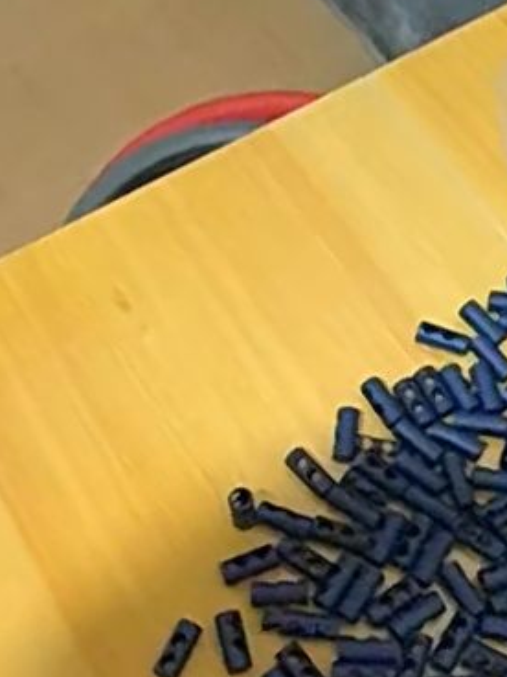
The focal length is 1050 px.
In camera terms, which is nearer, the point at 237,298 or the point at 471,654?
the point at 471,654

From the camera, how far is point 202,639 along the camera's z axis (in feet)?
1.043

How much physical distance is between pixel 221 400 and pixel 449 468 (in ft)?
0.264

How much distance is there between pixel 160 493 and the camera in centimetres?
34.6

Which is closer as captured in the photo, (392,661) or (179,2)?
(392,661)

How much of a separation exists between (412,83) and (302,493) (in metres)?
0.182

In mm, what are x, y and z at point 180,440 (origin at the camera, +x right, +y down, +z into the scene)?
(-24, 34, 354)

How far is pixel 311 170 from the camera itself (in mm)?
402

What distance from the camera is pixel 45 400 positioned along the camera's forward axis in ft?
1.199

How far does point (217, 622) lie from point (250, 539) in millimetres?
28

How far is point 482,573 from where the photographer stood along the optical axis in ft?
1.053

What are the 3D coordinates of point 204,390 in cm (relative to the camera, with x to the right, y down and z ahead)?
(-1.7, 1.8, 36.3)

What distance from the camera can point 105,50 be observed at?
3.742ft

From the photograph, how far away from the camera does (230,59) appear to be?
115.7 cm

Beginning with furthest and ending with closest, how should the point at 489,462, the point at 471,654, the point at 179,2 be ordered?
1. the point at 179,2
2. the point at 489,462
3. the point at 471,654

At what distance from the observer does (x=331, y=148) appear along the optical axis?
40.9 cm

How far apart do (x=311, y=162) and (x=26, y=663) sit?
0.674ft

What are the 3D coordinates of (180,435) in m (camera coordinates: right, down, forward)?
(-0.024, 0.033, 0.355)

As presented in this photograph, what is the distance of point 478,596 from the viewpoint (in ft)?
1.042

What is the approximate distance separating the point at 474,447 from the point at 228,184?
0.443 ft

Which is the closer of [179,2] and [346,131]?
[346,131]

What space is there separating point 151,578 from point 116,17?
0.908m

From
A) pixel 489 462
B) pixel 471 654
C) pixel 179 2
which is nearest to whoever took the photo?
pixel 471 654
